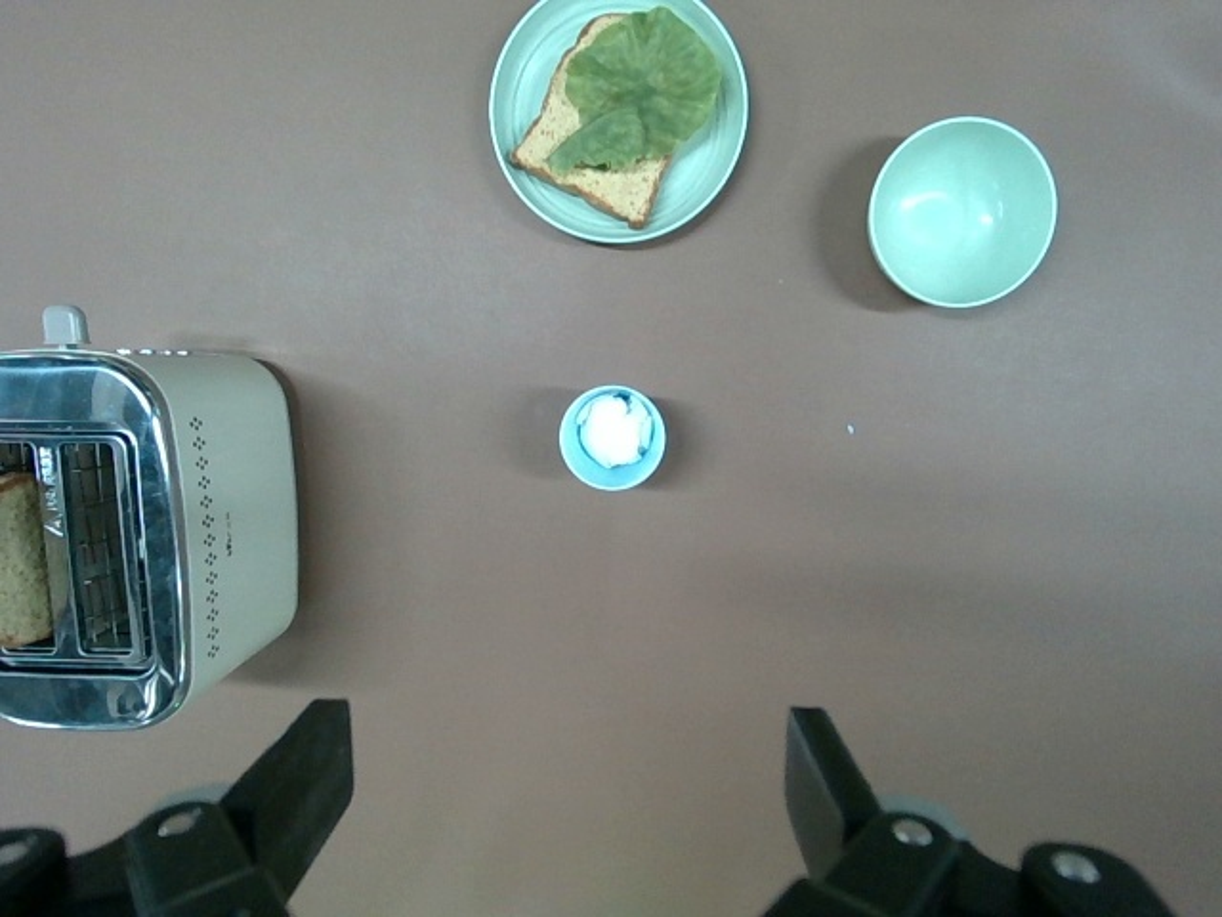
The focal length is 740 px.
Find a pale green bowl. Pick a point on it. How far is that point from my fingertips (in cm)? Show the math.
Where the fingertips would meet: pixel (570, 746), depth: about 16.4 cm
Pale green bowl: pixel (965, 191), depth: about 57.0 cm
Forward = object depth - fingertip depth = 57.0 - 16.4 = 40.6 cm
Right of the fingertips: about 28.1 cm
Down from the fingertips: about -27.5 cm
Distance = sqrt(forward^2 + right^2 + down^2) = sqrt(40.6^2 + 28.1^2 + (-27.5)^2) = 56.5 cm
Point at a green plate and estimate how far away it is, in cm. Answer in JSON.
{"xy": [701, 167], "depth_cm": 58.4}
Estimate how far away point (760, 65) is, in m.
0.580
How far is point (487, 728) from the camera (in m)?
0.667
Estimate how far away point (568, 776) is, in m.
0.670
